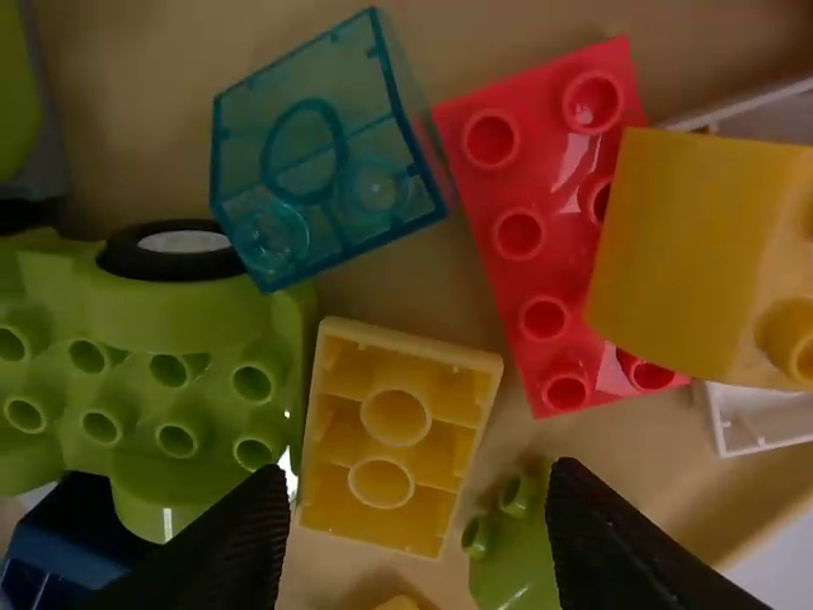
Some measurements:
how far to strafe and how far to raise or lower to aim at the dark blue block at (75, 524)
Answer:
69mm to the left, 9mm down
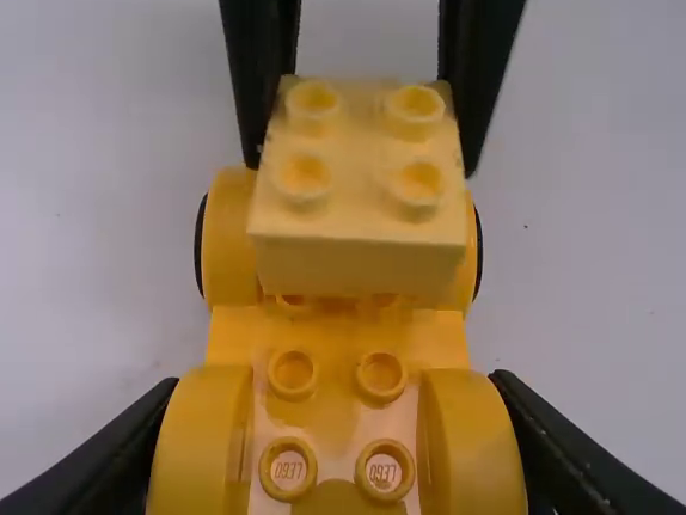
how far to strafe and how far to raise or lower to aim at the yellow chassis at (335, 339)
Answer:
0mm to the left, 13mm up
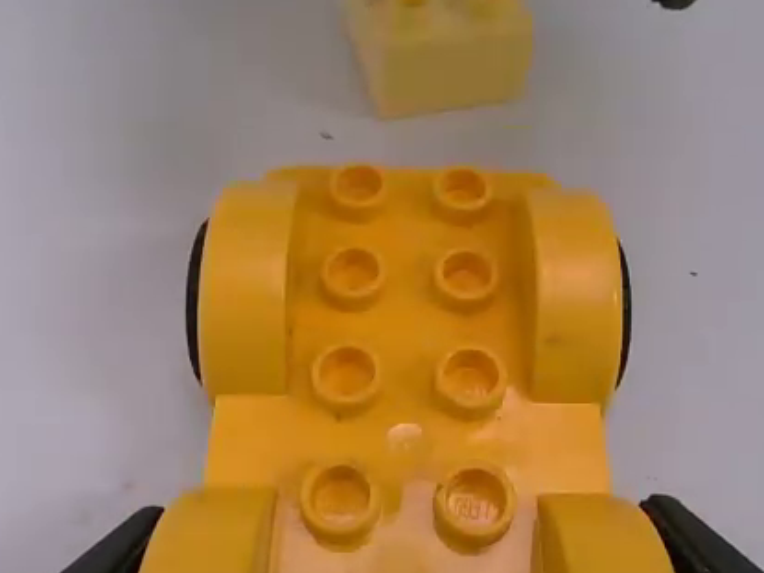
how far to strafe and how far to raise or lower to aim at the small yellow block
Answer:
7mm to the right, 54mm up
